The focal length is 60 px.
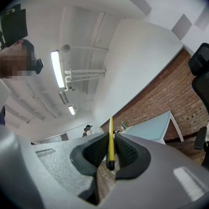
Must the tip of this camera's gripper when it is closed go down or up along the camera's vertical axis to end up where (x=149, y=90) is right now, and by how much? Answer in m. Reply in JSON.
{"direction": "up", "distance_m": 0.339}

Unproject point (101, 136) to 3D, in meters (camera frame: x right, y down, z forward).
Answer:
(-0.005, 0.051, 0.091)

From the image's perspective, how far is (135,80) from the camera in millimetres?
1195

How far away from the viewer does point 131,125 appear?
1.815 meters

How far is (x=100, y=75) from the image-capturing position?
6.808 feet

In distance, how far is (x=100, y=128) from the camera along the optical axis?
4.784 m

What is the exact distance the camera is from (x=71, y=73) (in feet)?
5.027

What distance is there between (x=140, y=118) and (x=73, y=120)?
4742mm

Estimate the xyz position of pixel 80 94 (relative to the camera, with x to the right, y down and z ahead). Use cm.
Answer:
(-126.4, -51.2, 313.6)

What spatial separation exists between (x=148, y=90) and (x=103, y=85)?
5.561 feet

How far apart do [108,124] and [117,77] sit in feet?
8.631

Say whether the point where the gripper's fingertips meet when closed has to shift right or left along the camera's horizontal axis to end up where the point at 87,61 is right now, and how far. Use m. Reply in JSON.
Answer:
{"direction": "left", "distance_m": 0.602}

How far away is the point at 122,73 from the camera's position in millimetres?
1437

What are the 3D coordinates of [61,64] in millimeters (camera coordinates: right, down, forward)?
(-1338, -1210, 1535)

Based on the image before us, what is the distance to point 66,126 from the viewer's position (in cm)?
435.4

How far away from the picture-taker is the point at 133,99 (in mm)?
1528

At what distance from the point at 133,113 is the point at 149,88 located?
0.831 m

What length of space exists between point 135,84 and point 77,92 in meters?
2.039

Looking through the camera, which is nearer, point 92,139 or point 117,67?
point 92,139

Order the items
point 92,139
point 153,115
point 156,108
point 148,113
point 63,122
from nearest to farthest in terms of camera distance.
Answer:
1. point 92,139
2. point 156,108
3. point 153,115
4. point 148,113
5. point 63,122

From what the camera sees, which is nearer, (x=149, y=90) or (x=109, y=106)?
(x=149, y=90)

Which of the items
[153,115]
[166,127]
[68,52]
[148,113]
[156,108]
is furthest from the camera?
[68,52]

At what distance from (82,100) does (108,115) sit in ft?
6.160

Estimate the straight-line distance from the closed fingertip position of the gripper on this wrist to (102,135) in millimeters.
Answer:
14

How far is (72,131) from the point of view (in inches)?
167.62

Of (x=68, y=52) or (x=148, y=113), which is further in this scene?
(x=68, y=52)

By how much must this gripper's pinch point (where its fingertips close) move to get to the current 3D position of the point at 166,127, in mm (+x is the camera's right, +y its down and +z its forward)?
(758, 254, 426)
